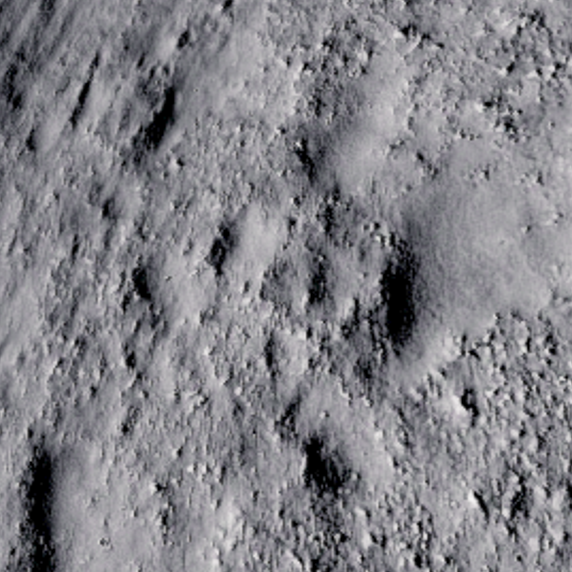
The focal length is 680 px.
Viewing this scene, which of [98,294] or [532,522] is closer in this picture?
[532,522]

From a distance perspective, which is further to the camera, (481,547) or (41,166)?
(41,166)

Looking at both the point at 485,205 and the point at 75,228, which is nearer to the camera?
the point at 485,205

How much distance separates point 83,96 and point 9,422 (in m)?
4.77

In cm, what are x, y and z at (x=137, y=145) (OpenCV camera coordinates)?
(-186, -175, 813)

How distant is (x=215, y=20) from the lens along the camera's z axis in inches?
329

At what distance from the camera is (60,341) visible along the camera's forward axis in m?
7.39

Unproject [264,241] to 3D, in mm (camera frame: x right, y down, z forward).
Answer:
(-245, -434, 6397)

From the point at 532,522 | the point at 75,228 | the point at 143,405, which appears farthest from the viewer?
the point at 75,228

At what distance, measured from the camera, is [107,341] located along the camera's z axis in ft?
23.0

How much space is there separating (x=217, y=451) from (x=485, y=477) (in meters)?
2.05

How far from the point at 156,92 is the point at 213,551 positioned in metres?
5.47

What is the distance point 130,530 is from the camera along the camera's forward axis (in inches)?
232

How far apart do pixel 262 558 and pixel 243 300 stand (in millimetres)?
2078

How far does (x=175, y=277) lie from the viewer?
685 centimetres

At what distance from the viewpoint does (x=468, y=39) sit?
609cm

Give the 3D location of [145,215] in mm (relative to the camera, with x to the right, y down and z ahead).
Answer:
(-1608, -797, 7496)

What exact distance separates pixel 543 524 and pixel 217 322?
9.57 feet

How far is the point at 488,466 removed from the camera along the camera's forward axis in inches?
185

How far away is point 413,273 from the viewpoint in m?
5.47

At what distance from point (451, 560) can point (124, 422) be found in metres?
3.08

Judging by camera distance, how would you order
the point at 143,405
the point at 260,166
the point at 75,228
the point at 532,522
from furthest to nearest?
1. the point at 75,228
2. the point at 260,166
3. the point at 143,405
4. the point at 532,522

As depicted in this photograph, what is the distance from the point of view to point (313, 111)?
6.74 metres
